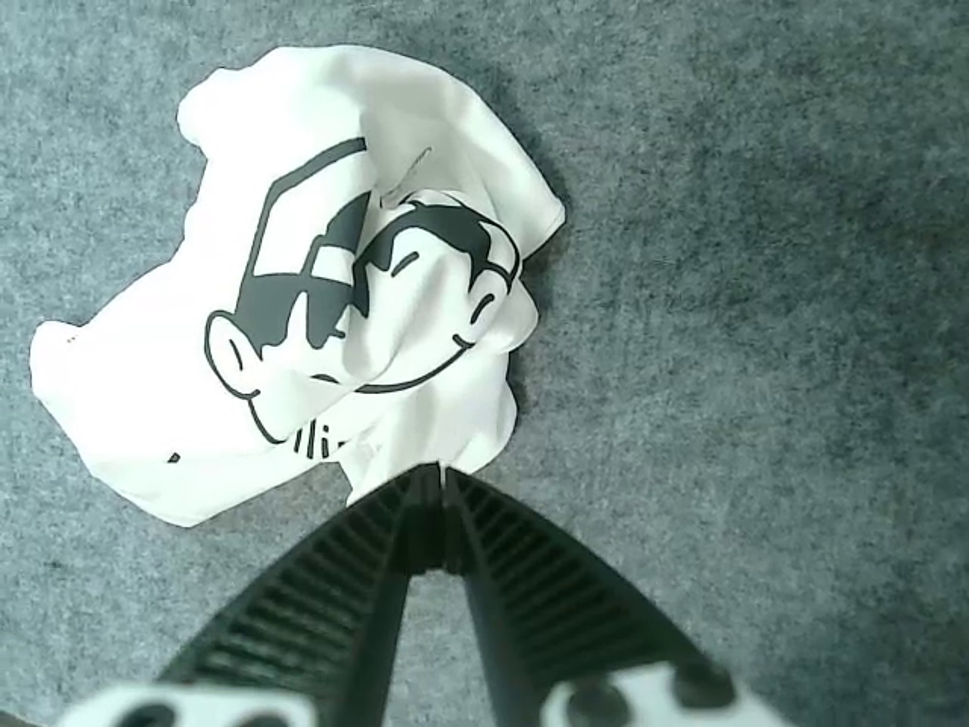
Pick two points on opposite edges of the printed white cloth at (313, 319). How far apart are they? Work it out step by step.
Physical size ~ 20.2 cm
Opposite edges: (183, 525), (463, 84)
Size in pixels = sqrt((463 - 183)**2 + (525 - 84)**2) = 522 px
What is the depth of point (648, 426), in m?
0.253
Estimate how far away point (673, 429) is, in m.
0.251
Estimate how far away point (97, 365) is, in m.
0.243
